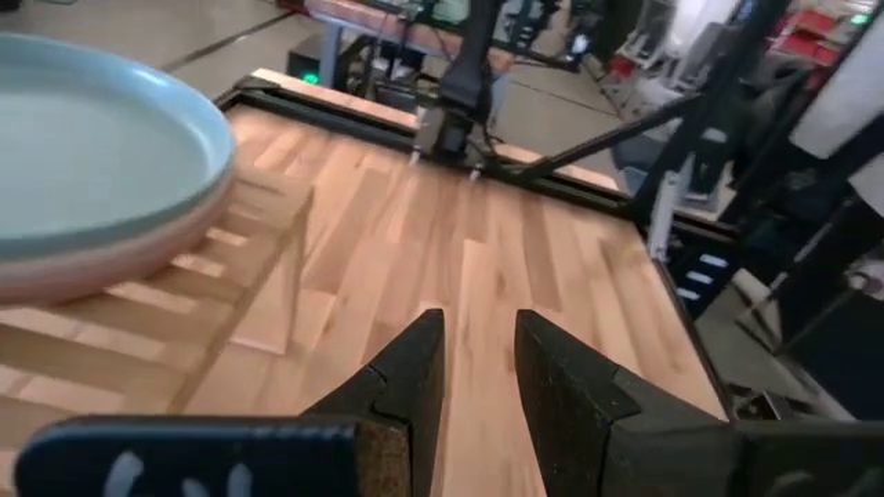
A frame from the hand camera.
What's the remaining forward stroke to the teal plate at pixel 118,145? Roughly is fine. 0.16m
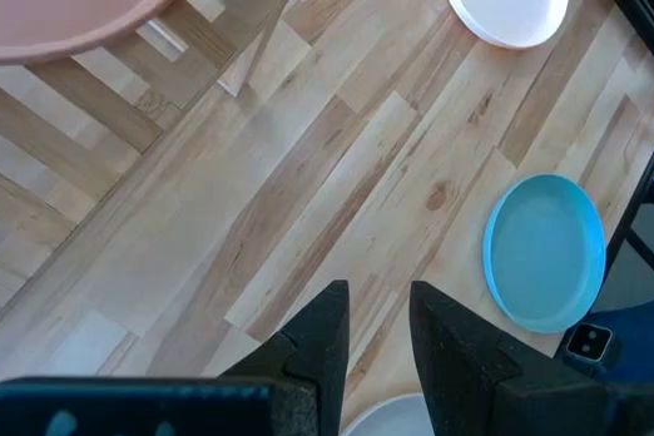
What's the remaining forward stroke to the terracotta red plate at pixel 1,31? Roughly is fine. 0.08m
